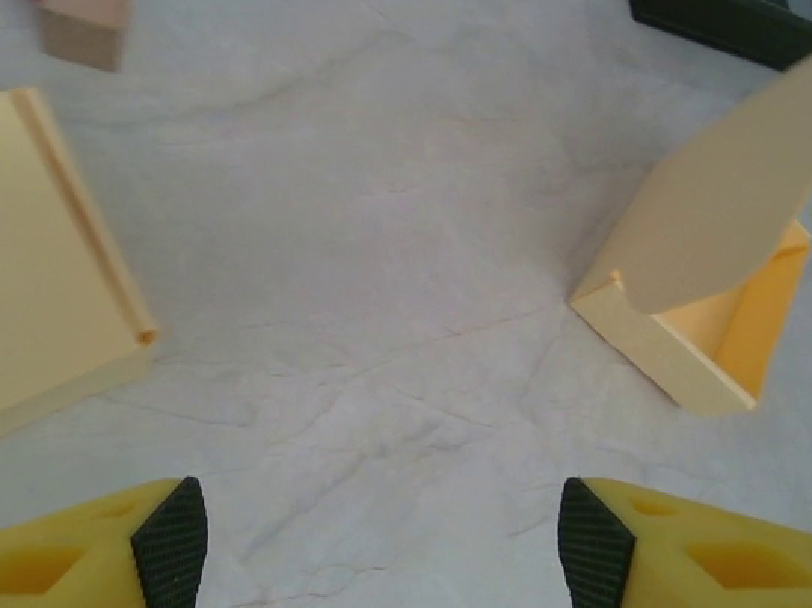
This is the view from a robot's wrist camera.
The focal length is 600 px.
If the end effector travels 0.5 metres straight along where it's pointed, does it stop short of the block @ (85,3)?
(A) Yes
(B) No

(B) No

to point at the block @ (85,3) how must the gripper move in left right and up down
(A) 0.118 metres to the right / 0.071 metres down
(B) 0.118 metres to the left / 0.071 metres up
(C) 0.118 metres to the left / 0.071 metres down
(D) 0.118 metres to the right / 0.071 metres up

(B) 0.118 metres to the left / 0.071 metres up

